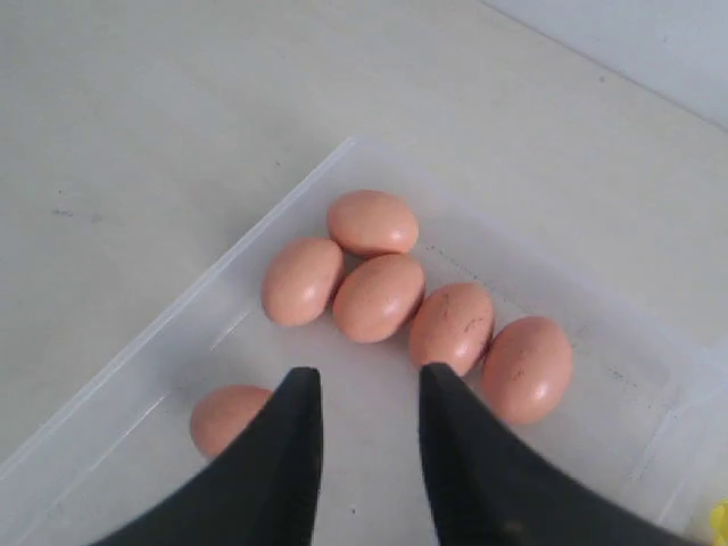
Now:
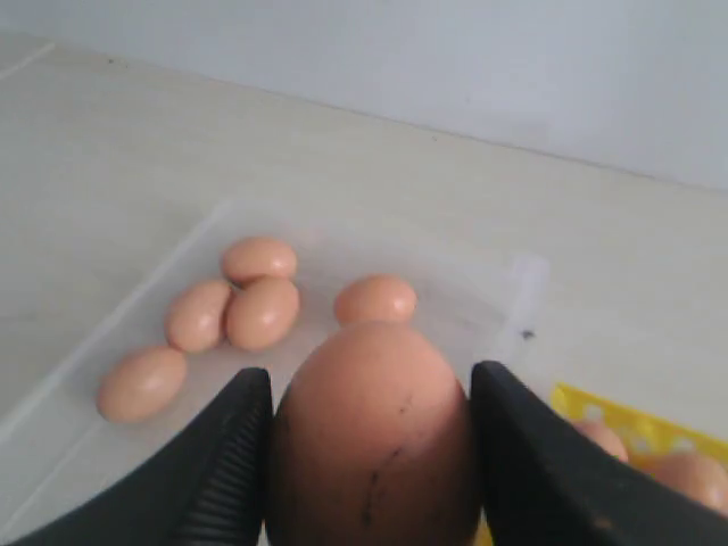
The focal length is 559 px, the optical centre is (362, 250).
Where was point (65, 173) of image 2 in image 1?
[149, 30]
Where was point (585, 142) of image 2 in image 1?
out of view
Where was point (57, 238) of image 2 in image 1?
[137, 120]
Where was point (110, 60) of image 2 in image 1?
out of view
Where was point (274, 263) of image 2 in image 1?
[394, 234]
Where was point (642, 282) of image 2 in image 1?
out of view
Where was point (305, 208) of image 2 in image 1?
[432, 148]
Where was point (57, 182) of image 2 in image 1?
[139, 41]
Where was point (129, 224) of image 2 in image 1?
[220, 121]
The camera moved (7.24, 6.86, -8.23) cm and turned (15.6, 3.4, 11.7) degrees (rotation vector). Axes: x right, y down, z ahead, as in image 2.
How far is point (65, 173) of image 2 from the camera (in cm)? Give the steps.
Match in image 1: (149, 30)
Lens distortion: small
With the camera's turn undone = (149, 30) rotated by (-15.6, -3.4, -11.7) degrees = (99, 237)
Disparity in y = 237 - 173 = 64 px
Pixels from centre = 237 - 250 = -13 px
Depth = (focal length × move down - pixels from centre × move ahead) / disparity = (559 × 6.86 - (-13) × (-8.23)) / 64 = (3834.74 - 106.99) / 64 = 3727.75 / 64 = 58.2 cm
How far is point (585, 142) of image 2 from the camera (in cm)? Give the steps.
Match in image 1: out of view, so can't triangulate
Depth by eye ≈ 48.3 cm
